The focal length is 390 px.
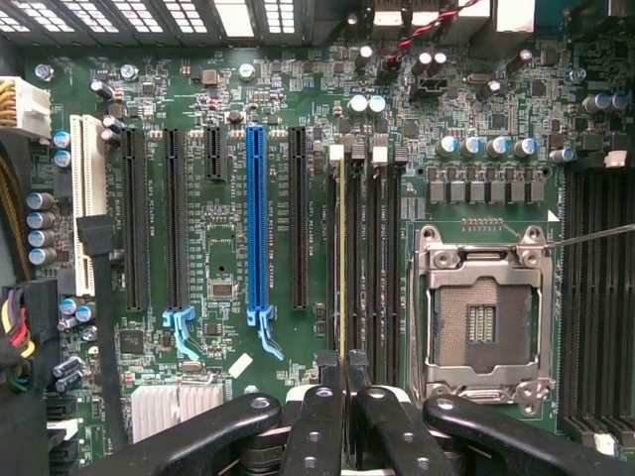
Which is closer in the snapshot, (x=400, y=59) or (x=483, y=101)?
(x=400, y=59)

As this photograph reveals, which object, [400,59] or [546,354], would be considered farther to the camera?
[546,354]

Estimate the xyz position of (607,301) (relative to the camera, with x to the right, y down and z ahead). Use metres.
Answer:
(0.155, 0.031, 0.206)

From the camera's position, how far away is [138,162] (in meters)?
0.191

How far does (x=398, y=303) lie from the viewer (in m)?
0.202

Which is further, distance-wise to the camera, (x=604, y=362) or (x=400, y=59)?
(x=604, y=362)

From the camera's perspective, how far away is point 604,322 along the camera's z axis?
0.676 ft

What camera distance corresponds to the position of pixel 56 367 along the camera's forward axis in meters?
0.191

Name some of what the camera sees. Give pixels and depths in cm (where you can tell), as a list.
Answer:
- ram [342,257]
- empty processor socket [482,319]: 20.5 cm

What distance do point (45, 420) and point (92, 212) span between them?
3.89 inches

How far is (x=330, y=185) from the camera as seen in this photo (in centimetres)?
20.0

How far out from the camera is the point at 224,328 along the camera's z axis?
20.3 centimetres

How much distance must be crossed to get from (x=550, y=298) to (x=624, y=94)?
0.112m

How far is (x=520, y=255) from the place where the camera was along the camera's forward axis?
0.658ft

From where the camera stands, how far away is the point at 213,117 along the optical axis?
19.8 centimetres

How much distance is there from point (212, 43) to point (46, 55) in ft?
0.274

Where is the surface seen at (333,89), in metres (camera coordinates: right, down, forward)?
(0.009, -0.078, 0.199)

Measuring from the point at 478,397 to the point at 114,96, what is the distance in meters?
0.243
